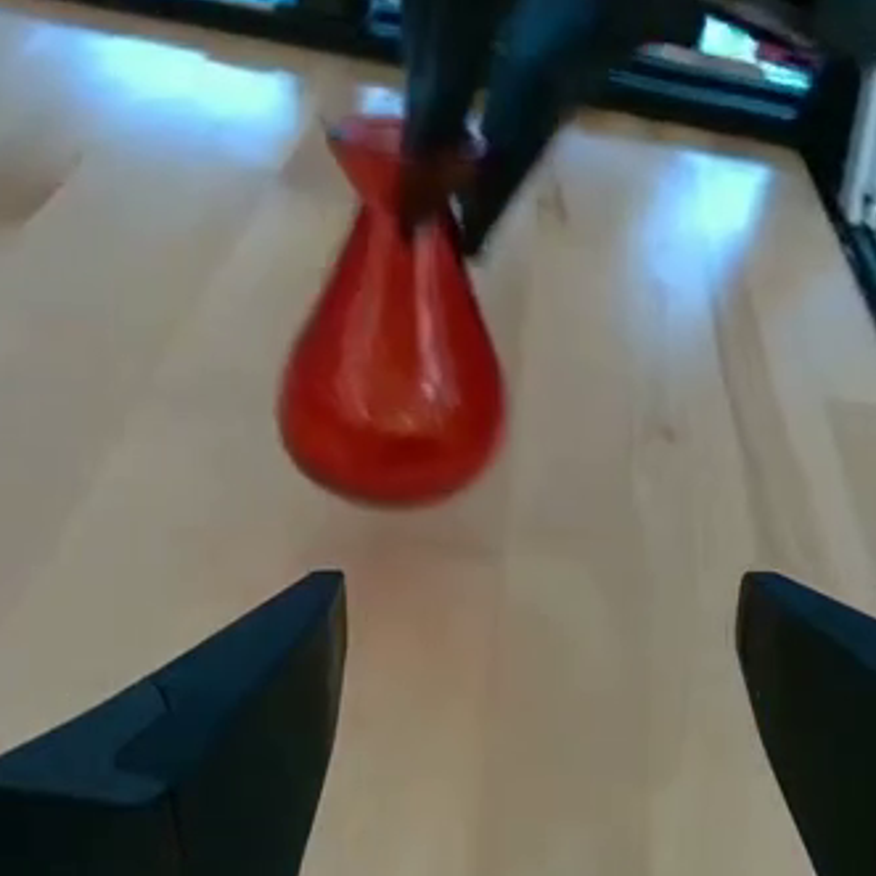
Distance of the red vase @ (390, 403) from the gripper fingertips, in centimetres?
Roughly 11.6 centimetres
